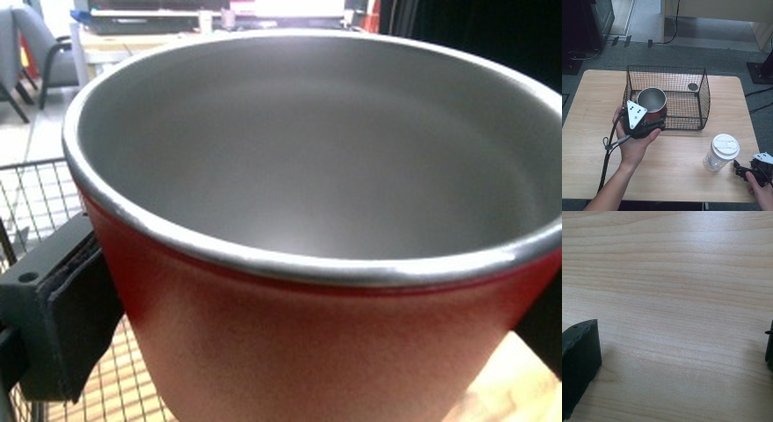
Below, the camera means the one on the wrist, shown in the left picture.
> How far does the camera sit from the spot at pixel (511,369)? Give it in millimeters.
337 mm
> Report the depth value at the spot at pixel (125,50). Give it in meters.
1.359 m
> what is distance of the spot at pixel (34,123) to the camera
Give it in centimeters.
265.1 cm
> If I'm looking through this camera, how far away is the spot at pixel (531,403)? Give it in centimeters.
31.1 cm
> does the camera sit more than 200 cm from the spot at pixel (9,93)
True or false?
True
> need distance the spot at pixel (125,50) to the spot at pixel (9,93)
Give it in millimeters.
1912 mm
